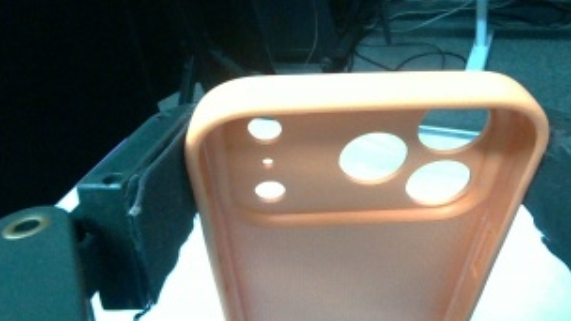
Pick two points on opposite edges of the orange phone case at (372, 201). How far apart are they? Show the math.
True size ≈ 7.1 cm
Edge pixels: (196, 201), (521, 201)
Apparent size = 521 - 196 = 325 px
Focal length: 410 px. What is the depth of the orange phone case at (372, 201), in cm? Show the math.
Distance from the camera = focal length · true size / apparent size = 410 · 7.1 / 325 = 9.0 cm
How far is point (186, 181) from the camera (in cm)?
8.5
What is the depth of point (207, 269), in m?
0.396
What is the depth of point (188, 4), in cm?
142.9
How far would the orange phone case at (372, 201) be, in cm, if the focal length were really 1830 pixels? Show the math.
Distance from the camera = focal length · true size / apparent size = 1830 · 7.1 / 325 = 40.0 cm
